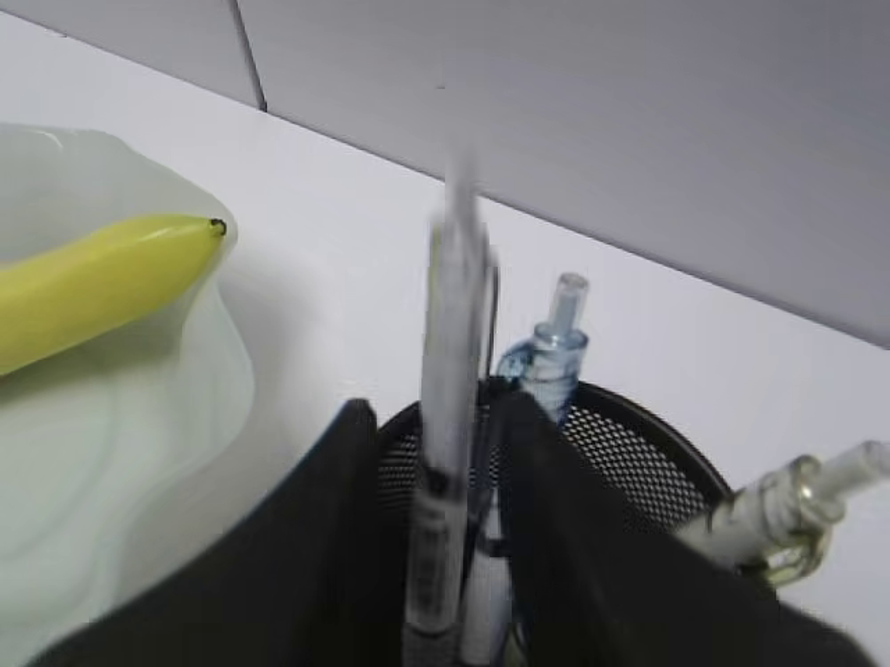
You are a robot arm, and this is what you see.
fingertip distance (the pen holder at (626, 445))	3.9 centimeters
